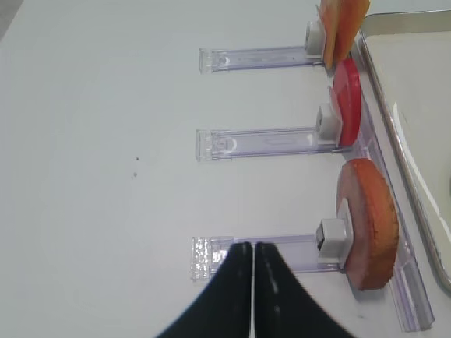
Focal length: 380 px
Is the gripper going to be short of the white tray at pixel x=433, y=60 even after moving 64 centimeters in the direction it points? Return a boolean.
false

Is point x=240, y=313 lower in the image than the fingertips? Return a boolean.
true

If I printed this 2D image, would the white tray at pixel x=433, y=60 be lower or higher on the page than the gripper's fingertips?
higher

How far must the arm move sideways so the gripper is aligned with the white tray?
right by 22.6 centimeters

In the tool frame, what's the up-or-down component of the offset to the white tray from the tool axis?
up by 2.3 centimeters

